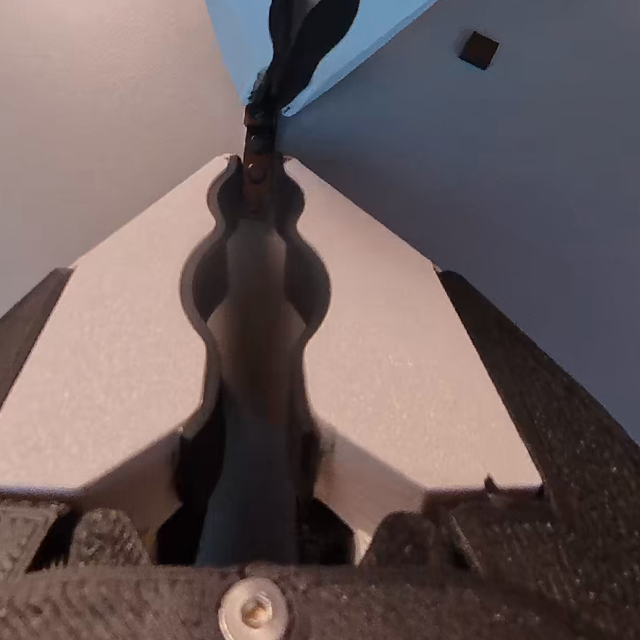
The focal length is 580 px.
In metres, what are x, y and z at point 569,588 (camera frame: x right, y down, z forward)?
(0.023, 0.024, 0.064)

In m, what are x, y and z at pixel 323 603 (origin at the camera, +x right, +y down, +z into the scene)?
(0.000, 0.024, 0.057)

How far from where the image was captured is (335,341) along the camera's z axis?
0.279ft

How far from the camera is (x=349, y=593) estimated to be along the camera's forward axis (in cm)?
5.7

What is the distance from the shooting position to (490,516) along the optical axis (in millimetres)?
69

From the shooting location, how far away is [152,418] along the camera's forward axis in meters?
0.073

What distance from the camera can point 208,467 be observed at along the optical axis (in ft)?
0.260

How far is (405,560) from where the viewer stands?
2.51 inches

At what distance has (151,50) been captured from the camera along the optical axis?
0.148 meters

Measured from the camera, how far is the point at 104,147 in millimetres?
146

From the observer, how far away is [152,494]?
7.2 cm
